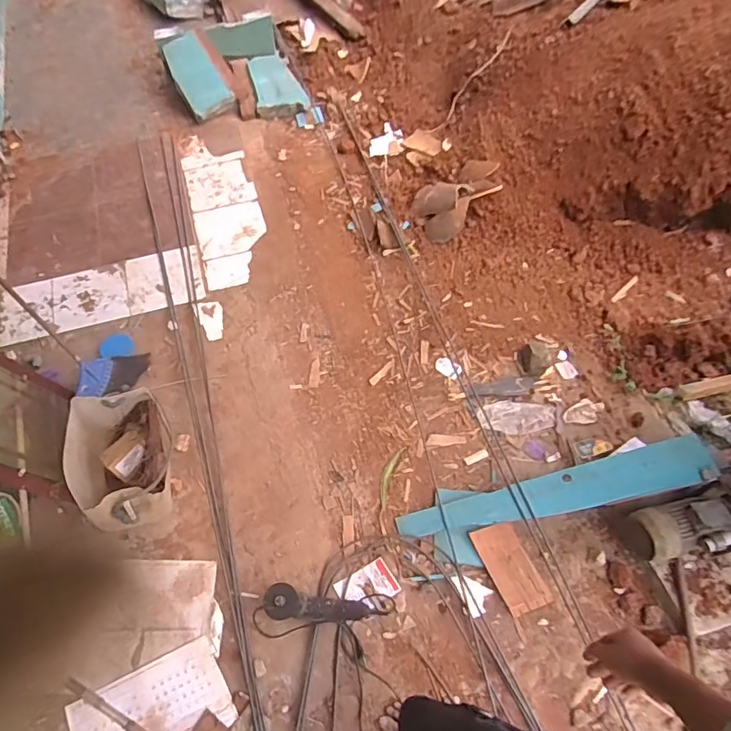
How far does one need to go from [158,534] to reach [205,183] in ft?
5.536

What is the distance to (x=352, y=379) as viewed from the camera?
1.878 m

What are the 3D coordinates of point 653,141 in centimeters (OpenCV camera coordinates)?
(98.8, -76.4, 210.2)

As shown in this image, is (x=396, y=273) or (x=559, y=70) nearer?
(x=396, y=273)

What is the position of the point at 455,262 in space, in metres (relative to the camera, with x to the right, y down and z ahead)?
(0.338, -0.393, 2.203)

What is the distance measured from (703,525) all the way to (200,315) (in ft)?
5.684

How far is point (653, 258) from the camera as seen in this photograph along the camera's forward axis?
2.244 meters

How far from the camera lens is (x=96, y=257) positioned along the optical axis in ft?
6.951

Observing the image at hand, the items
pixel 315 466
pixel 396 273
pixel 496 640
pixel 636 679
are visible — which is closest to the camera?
pixel 636 679

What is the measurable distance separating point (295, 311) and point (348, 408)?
1.611 feet

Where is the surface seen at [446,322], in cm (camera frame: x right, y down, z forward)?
(28.5, -14.7, 202.2)

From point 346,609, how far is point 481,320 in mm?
1183

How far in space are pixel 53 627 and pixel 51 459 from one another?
57.4 centimetres

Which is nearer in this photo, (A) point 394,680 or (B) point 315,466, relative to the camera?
(A) point 394,680

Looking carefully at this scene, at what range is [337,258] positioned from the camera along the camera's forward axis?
7.250 feet

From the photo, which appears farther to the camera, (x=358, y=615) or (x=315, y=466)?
(x=315, y=466)

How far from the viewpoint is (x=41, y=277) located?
2060mm

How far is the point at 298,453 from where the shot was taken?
1691 mm

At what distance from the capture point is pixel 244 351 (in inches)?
76.11

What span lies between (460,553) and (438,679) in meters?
0.354

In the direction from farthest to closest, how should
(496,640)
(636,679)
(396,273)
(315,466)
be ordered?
1. (396,273)
2. (315,466)
3. (496,640)
4. (636,679)

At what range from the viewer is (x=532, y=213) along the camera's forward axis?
7.401 feet

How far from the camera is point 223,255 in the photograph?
217.3 cm
